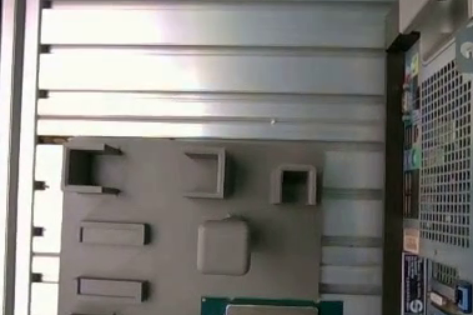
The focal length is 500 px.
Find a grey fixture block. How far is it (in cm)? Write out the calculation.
Location: (224, 239)
Endpoints: (224, 219), (224, 274)
Apparent span = 274 − 219 = 55 px
Real span ≈ 3.0 cm
Depth = focal length × real span ÷ apparent span = 500 × 3.0 ÷ 55 = 27.3 cm
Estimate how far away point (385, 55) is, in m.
0.412
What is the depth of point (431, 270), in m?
0.330
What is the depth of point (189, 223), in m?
0.413
